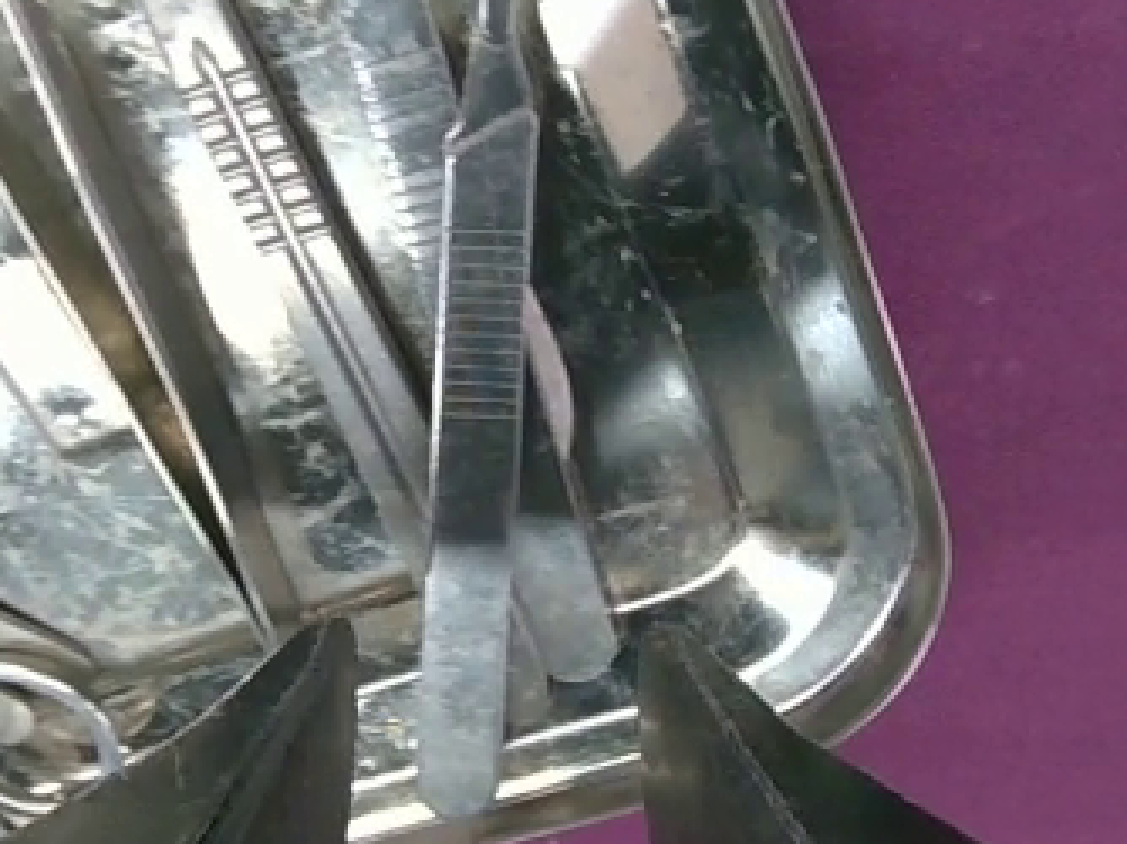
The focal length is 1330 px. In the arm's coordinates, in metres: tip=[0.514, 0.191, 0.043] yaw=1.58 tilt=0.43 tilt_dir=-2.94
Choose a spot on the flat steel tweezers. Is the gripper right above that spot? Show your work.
Flat steel tweezers: pixel (480, 335)
Going straight down, the gripper lands at: (508, 566)
Error right in the image ≈ -0.003 m
Error up in the image ≈ 0.030 m
Image right, in the arm's axes = (cos(yaw), sin(yaw)) = (cos(1.58), sin(1.58)) = (-0.009, 1.000)
Image up, in the arm's axes = (-sin(yaw), cos(yaw)) = (-1.000, -0.009)
Move = error right * image right + error up * image up = -0.003 * (-0.009, 1.000) + 0.030 * (-1.000, -0.009) = (-0.030, -0.003) m
Target = tip + move = (0.514, 0.191) + (-0.030, -0.003) = (0.484, 0.188) m
Length of the move = sqrt((-0.030)^2 + (-0.003)^2) = 0.030 m
Lined up (within 0.02 m)? 0.030 >= 0.02, so no
